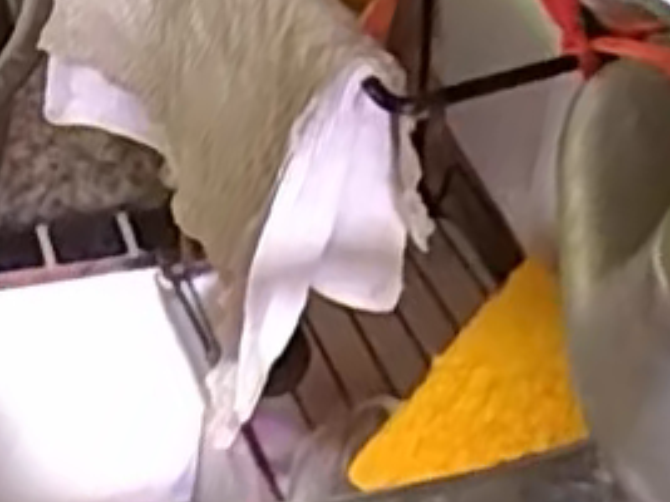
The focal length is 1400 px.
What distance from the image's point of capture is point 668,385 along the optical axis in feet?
0.823

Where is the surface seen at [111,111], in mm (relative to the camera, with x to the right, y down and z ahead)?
(-79, -49, 490)

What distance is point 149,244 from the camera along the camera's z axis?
678 mm

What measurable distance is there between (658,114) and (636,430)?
0.077 meters

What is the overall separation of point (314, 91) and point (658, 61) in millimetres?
76

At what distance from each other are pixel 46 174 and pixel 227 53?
0.338 meters

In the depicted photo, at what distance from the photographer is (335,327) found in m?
0.606

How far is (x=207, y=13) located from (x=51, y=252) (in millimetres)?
278

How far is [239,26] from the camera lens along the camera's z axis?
1.250ft

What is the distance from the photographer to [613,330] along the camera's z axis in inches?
10.48

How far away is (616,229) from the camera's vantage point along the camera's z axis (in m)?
0.285

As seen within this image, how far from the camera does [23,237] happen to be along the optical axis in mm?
672

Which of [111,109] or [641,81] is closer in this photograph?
[641,81]

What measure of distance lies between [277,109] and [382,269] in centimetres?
5.4

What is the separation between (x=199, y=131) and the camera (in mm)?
433

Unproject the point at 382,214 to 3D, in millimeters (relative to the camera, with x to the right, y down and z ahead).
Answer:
(12, -9, 369)

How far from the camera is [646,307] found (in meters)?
0.254

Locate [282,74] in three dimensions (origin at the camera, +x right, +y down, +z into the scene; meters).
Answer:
(-0.013, -0.045, 0.356)

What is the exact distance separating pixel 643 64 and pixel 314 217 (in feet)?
0.287
